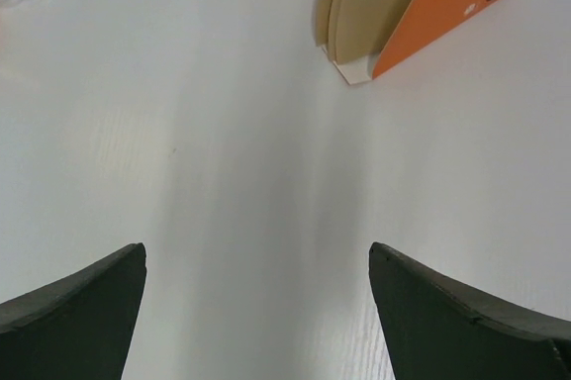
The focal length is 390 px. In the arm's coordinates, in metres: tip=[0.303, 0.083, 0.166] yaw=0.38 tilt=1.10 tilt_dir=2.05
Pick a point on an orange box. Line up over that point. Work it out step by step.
Orange box: at (378, 14)
Spot straight below the gripper: (296, 267)
Gap right in the picture ≈ 0.067 m
Gap up in the picture ≈ 0.177 m
Picture right, in the arm's axes = (cos(yaw), sin(yaw)) = (cos(0.38), sin(0.38)) = (0.929, 0.371)
Picture up, in the arm's axes = (-sin(yaw), cos(yaw)) = (-0.371, 0.929)
Move = gap right × picture right + gap up × picture up = 0.067 × (0.929, 0.371) + 0.177 × (-0.371, 0.929) = (-0.003, 0.189) m
Target = tip + move = (0.303, 0.083) + (-0.003, 0.189) = (0.300, 0.272) m
Length of the move = √((-0.003)² + 0.189²) = 0.189 m
Lined up to begin with (within 0.02 m)? 0.189 ≥ 0.02, so no
